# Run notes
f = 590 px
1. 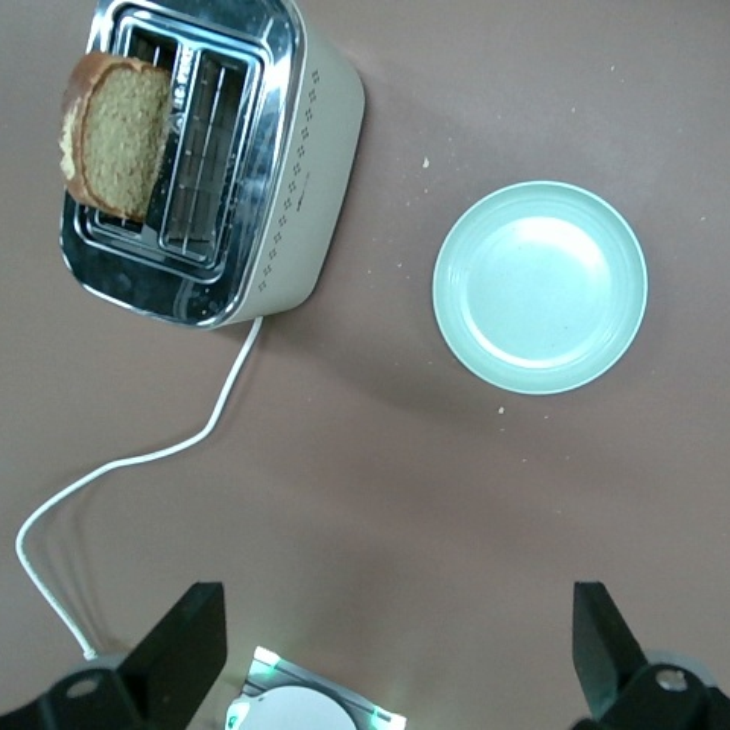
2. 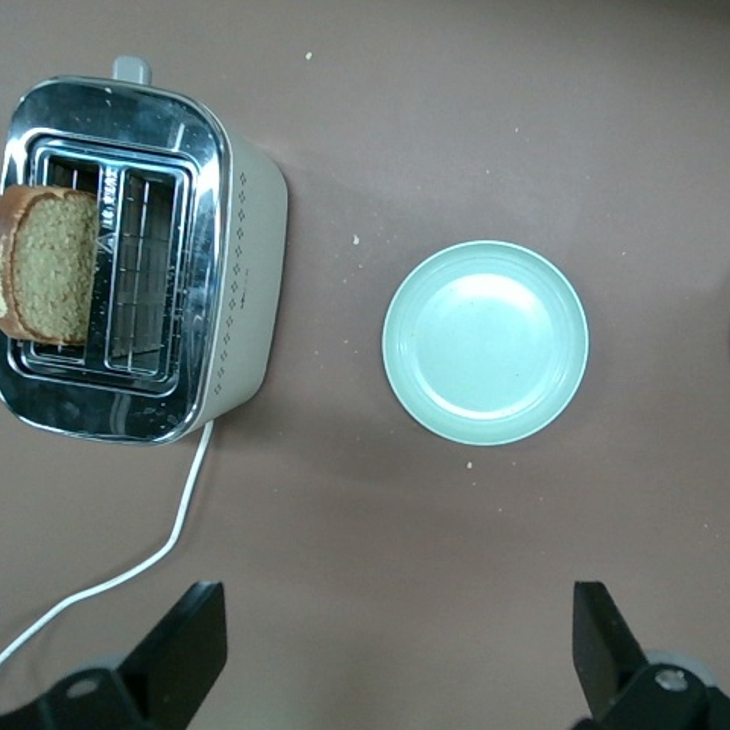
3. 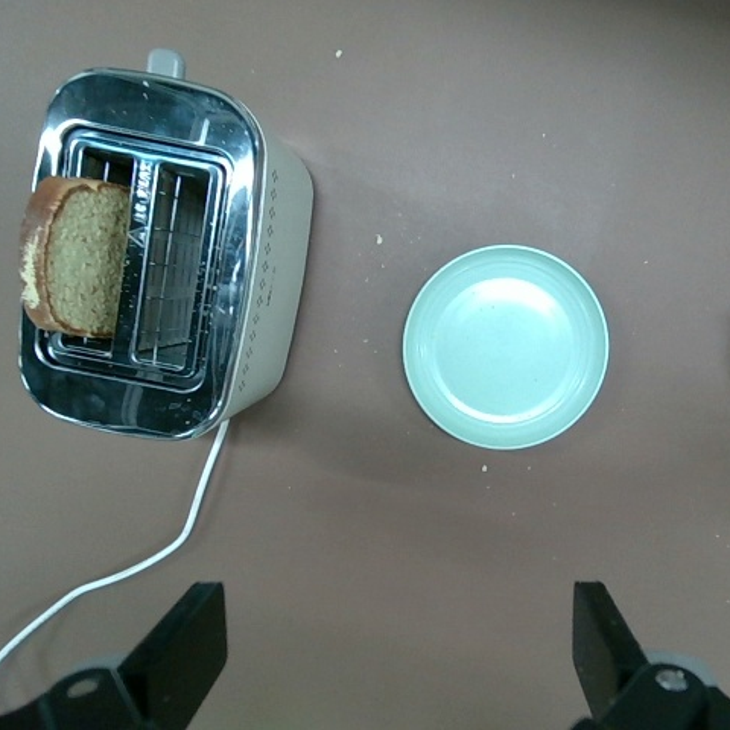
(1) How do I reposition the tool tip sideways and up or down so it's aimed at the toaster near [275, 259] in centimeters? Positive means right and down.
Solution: (-11.7, -12.3)
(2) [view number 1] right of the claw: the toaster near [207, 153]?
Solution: no
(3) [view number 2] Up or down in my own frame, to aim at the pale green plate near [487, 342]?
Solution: up
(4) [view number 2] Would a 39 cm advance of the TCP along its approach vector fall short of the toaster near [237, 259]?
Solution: no
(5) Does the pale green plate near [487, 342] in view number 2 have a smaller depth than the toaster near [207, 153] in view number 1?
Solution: no
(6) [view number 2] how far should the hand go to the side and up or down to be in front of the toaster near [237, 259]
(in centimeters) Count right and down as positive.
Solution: (-14.0, -12.1)
